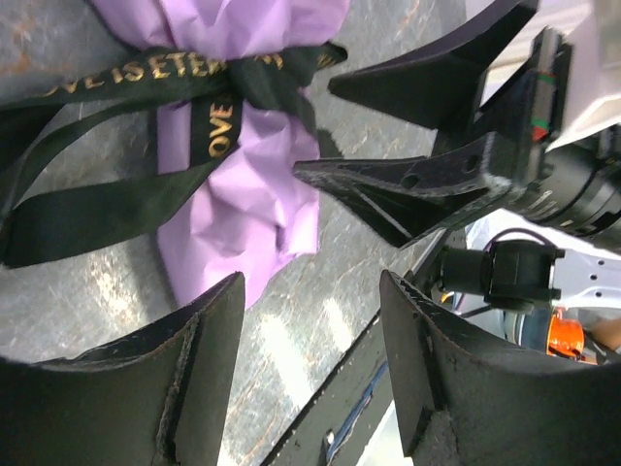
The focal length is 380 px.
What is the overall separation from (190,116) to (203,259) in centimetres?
7.1

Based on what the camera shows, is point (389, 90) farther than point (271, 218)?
Yes

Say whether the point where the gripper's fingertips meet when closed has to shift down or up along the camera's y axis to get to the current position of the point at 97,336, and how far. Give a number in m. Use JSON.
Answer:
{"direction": "down", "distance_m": 0.034}

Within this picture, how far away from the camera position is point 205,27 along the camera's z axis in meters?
0.184

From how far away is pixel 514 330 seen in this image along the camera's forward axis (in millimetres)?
865

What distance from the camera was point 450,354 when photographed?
7.5 cm

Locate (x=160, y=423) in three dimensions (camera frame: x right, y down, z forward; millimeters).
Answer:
(-29, 35, 69)

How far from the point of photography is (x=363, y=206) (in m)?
0.222

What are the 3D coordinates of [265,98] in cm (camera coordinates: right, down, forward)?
(-2.5, -6.8, 19.0)

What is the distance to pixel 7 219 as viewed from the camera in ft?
0.501

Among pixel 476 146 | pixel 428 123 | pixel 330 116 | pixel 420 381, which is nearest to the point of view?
pixel 420 381

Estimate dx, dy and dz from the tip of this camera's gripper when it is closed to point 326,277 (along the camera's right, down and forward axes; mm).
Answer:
(11, 20, 194)

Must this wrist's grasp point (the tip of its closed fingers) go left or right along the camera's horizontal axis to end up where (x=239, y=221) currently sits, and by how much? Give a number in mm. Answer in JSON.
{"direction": "left", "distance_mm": 38}

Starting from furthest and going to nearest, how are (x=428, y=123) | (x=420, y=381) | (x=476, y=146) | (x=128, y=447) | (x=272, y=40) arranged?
1. (x=428, y=123)
2. (x=272, y=40)
3. (x=476, y=146)
4. (x=420, y=381)
5. (x=128, y=447)

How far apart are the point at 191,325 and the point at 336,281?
268mm

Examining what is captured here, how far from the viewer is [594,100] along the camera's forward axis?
133mm

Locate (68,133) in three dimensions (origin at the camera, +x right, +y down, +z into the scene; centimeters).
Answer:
(-11.1, -4.5, 16.9)

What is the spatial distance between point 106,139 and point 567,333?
0.994 metres

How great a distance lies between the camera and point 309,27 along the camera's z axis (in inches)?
9.61

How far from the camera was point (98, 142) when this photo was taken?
18.8 cm

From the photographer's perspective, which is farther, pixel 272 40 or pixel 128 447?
pixel 272 40

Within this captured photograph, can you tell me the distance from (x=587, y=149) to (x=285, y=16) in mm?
177

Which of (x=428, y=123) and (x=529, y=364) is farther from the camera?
(x=428, y=123)

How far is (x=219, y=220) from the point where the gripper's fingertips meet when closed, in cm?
7.3

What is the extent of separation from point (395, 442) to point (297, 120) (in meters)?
0.426

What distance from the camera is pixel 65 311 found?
181 millimetres

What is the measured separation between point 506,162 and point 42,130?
0.194 meters
